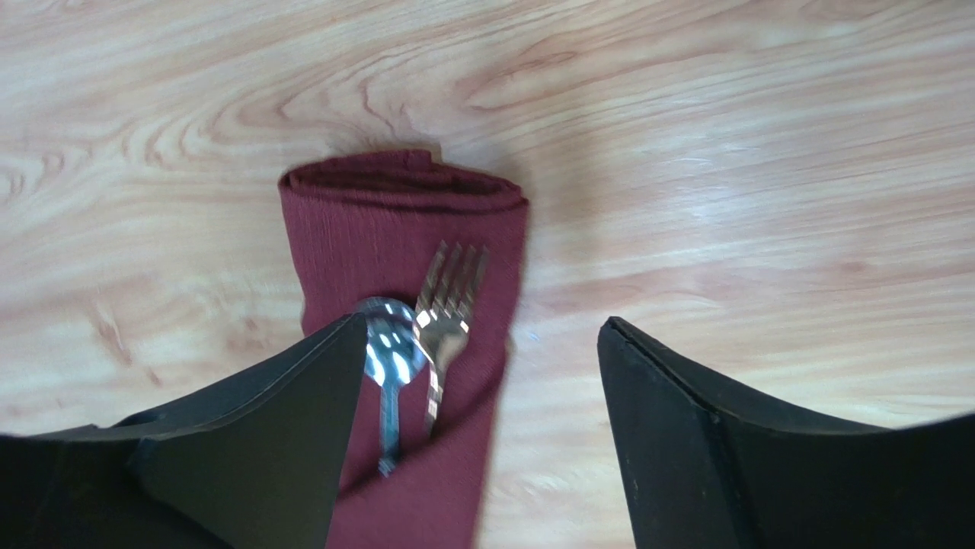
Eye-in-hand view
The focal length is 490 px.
Measured at the fingertips, my distance to the spoon seen at (394, 355) is 91mm.
The gap between the jaw tips and the napkin seen at (374, 204) is about 87mm.
The left/right gap between the gripper fingers and the fork seen at (445, 303) measures 15mm to the left.
The gripper's remaining advance to be level with the fork seen at (445, 303) is 45mm.
